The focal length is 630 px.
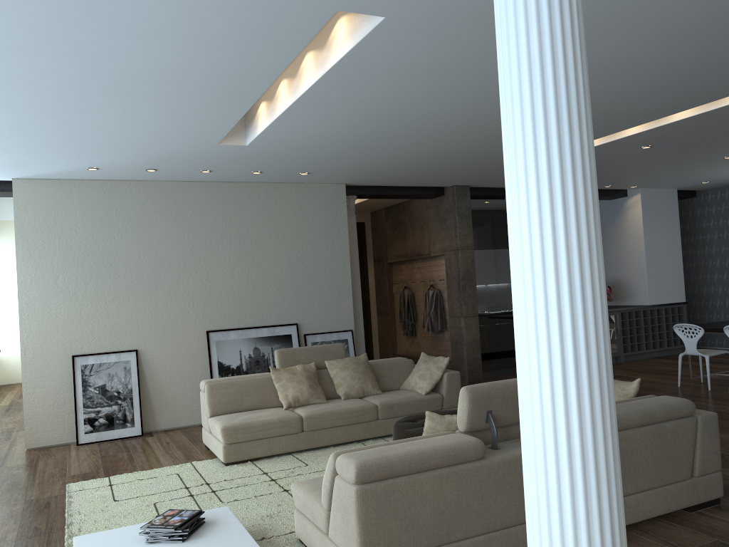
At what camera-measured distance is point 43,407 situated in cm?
700

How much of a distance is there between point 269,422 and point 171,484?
1.02 m

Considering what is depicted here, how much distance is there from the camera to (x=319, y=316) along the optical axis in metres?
8.44

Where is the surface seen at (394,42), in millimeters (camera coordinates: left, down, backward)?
(-183, -1399, -3822)

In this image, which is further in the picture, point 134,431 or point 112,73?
point 134,431

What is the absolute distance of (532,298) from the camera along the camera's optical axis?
3.68 feet

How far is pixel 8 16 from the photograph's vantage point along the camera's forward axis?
3.17 metres

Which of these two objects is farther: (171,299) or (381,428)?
(171,299)

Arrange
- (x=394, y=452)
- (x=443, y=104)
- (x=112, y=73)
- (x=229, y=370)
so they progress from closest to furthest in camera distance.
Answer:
(x=394, y=452) < (x=112, y=73) < (x=443, y=104) < (x=229, y=370)

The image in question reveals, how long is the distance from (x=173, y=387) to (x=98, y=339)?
103cm

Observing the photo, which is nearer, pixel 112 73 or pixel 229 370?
pixel 112 73

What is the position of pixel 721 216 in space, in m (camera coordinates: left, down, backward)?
(-6.61, -1.06, -11.68)

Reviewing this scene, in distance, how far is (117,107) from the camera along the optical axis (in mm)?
4747

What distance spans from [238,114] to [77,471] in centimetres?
363

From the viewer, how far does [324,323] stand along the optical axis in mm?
8458

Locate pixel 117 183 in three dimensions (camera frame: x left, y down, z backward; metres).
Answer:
(2.92, -1.06, -7.45)

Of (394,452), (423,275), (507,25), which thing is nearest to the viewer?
(507,25)

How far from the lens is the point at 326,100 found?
488cm

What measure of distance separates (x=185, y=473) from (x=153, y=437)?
186cm

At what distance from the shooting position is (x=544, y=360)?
3.64ft

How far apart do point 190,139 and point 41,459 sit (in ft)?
11.8

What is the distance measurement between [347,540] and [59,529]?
7.97 ft

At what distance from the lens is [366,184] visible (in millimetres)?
8913
